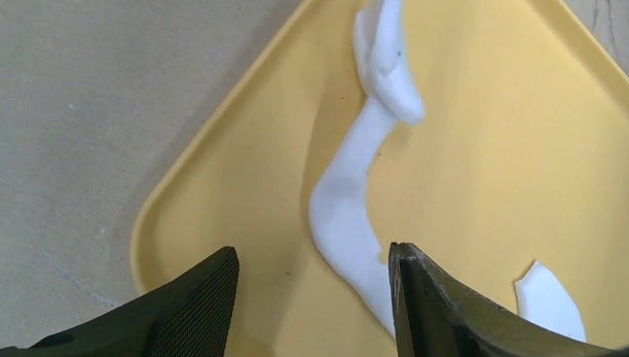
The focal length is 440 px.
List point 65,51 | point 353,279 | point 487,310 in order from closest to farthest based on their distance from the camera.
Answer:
point 487,310 < point 65,51 < point 353,279

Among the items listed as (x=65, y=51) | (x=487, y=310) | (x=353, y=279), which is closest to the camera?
(x=487, y=310)

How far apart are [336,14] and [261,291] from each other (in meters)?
0.120

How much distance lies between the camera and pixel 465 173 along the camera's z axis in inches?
8.22

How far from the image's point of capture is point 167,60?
6.73 inches

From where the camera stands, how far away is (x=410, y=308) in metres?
0.131

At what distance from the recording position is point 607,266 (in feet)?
0.781

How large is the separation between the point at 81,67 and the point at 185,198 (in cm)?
5.9

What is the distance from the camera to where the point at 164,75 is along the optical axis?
171 mm

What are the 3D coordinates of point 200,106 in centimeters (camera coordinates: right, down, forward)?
(-4.4, -2.8, 17.5)

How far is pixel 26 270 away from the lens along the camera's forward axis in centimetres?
15.9

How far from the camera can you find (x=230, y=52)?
0.178 meters

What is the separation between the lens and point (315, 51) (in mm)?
186

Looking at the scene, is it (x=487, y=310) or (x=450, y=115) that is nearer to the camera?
(x=487, y=310)

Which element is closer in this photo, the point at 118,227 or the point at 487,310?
the point at 487,310

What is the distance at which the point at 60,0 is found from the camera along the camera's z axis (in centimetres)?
16.0

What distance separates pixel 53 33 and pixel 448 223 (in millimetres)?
177

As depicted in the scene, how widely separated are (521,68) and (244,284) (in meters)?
0.170

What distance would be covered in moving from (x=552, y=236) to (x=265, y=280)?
0.502 ft

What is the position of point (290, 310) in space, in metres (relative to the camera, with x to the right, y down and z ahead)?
(-0.010, 0.055, 0.185)

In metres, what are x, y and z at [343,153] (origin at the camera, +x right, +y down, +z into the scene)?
(0.012, -0.010, 0.179)

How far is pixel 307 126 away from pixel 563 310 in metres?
0.167

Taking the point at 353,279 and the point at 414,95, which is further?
the point at 353,279
